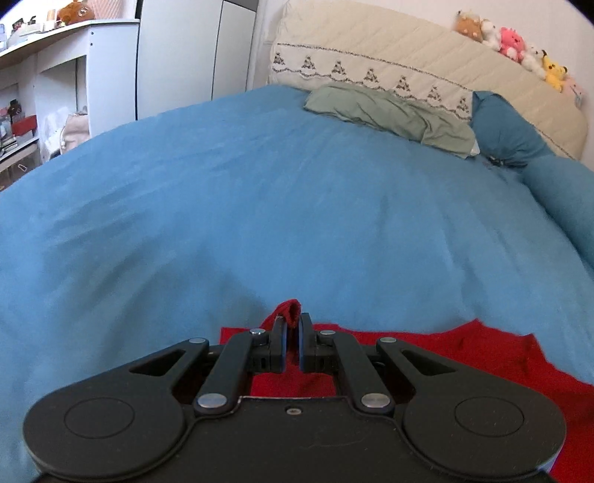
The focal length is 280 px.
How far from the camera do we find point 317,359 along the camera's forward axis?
0.322 feet

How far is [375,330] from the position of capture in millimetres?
205

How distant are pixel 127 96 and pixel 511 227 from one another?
101.4cm

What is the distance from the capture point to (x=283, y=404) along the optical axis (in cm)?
6.1

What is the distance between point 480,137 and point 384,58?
562mm

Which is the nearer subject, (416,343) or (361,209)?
(416,343)

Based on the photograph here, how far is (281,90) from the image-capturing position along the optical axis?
3.400ft

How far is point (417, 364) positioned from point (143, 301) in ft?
0.62

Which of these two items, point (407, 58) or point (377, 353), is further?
point (407, 58)

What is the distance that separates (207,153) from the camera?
1.357ft

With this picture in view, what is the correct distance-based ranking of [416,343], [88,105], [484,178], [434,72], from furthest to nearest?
[434,72]
[484,178]
[88,105]
[416,343]

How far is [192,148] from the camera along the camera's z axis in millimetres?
420

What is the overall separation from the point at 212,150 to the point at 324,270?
31.1cm

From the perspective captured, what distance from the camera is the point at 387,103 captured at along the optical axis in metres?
0.82

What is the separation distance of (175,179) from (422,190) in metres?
0.41

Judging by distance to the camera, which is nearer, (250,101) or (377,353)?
(377,353)

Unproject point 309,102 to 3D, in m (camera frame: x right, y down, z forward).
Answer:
(0.051, -0.545, 0.856)

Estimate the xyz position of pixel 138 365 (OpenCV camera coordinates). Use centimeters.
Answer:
(-5.0, 3.4, 7.4)

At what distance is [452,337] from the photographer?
198 millimetres

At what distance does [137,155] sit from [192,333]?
0.34 m

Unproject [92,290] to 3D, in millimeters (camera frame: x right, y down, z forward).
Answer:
(-164, 26, 180)

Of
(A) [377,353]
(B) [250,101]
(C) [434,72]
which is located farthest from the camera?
(C) [434,72]

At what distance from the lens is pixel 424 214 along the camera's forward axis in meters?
0.38
